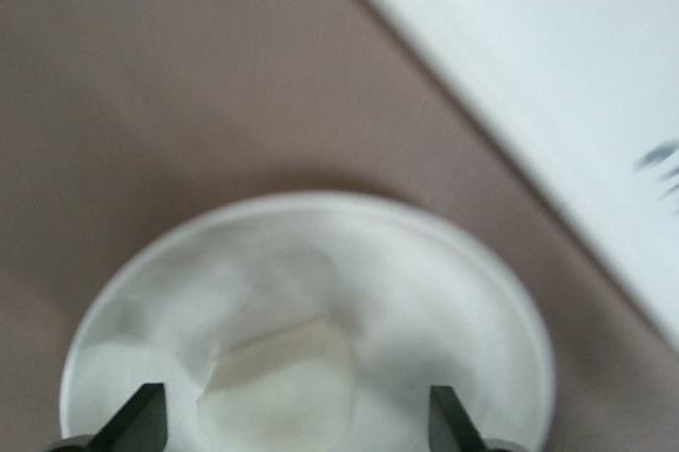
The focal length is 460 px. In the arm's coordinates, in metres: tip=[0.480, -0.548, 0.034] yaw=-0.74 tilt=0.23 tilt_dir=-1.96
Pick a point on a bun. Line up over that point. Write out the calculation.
Bun: pixel (280, 394)
Where the gripper would land: (296, 393)
Error right in the image ≈ -0.006 m
Error up in the image ≈ 0.000 m
Image right, in the arm's axes = (cos(yaw), sin(yaw)) = (cos(-0.74), sin(-0.74)) = (0.738, -0.674)
Image up, in the arm's axes = (-sin(yaw), cos(yaw)) = (0.674, 0.738)
Move = error right × image right + error up × image up = -0.006 × (0.738, -0.674) + 0.000 × (0.674, 0.738) = (-0.004, 0.004) m
New position = tip + move = (0.480, -0.548) + (-0.004, 0.004) = (0.476, -0.544) m
Length of the move = √((-0.004)² + 0.004²) = 0.006 m
Already lined up (within 0.02 m)? 0.006 < 0.02, so yes
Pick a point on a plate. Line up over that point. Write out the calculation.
Plate: pixel (418, 296)
Where the gripper would land: (296, 393)
Error right in the image ≈ 0.050 m
Error up in the image ≈ 0.032 m
Image right, in the arm's axes = (cos(yaw), sin(yaw)) = (cos(-0.74), sin(-0.74)) = (0.738, -0.674)
Image up, in the arm's axes = (-sin(yaw), cos(yaw)) = (0.674, 0.738)
Move = error right × image right + error up × image up = 0.050 × (0.738, -0.674) + 0.032 × (0.674, 0.738) = (0.058, -0.010) m
New position = tip + move = (0.480, -0.548) + (0.058, -0.010) = (0.538, -0.558) m
Length of the move = √(0.058² + (-0.010)²) = 0.059 m
Already lined up (within 0.02 m)? 0.059 ≥ 0.02, so no
